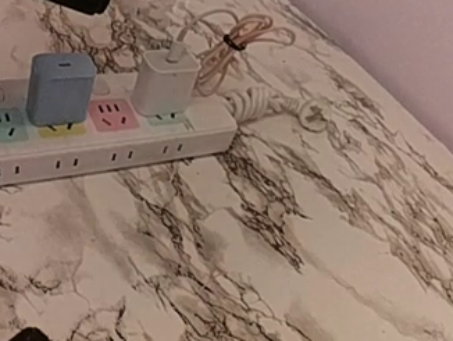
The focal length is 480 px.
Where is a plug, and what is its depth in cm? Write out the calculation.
Position in the image: (170, 71)
Edge pixels: (156, 115), (175, 49)
Apparent size = √((175 − 156)² + (115 − 49)²) = 69 px
True size ≈ 5.1 cm
Distance from the camera = focal length × true size ÷ apparent size = 480 × 5.1 ÷ 69 = 35.5 cm
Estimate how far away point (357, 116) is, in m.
0.546
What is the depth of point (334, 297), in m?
0.332
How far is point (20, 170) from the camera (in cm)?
29.0
